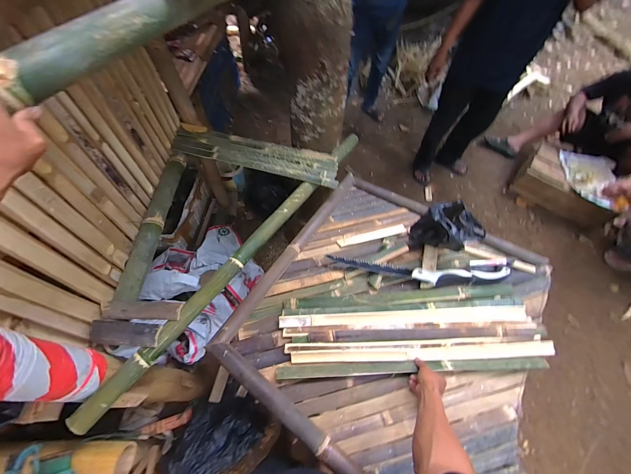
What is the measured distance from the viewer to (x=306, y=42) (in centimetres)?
81.4

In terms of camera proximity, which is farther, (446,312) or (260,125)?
(260,125)

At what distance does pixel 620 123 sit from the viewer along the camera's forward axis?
174.8 cm

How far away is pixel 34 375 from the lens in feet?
1.709

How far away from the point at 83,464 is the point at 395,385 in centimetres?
84.6

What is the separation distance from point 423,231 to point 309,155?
54.3 cm

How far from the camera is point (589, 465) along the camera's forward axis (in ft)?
3.566

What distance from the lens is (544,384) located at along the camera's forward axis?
122.7cm

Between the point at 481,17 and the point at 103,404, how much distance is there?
2.064 m

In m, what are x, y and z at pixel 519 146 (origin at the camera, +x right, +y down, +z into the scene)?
(1.536, -0.680, 2.021)

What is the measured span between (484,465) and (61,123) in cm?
131.5

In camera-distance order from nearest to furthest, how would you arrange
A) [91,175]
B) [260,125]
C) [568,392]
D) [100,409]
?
[100,409] → [91,175] → [568,392] → [260,125]

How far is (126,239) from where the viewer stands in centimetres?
89.4

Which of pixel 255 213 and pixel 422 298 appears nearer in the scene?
pixel 422 298

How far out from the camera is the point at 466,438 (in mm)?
663

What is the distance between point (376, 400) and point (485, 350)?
33.9cm

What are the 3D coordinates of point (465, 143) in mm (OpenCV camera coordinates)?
(1053, -656, 1885)

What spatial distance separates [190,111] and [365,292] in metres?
1.111

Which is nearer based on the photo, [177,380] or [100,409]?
[100,409]

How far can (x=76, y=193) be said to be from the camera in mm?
706

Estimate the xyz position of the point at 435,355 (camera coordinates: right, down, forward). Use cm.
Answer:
(33.7, 33.2, 75.3)

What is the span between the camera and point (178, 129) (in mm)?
1220

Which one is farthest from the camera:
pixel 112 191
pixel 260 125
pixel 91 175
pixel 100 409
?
pixel 260 125
